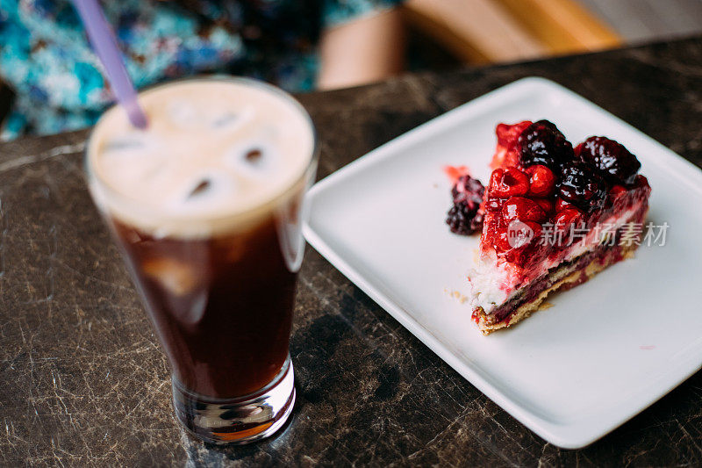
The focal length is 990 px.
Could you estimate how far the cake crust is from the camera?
The depth of the cake crust is 46.6 cm.

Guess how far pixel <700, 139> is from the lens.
From the lens, pixel <700, 139> is about 55.6 cm away.

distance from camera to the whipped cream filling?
From the viewpoint of this photo, the whipped cream filling is 45.0 cm away.

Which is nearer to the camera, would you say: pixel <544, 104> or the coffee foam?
Between pixel <544, 104> and the coffee foam, the one more in the foreground is the coffee foam.

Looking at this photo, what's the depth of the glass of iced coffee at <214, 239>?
The distance between the lens and the glass of iced coffee at <214, 239> is 32.1 cm.

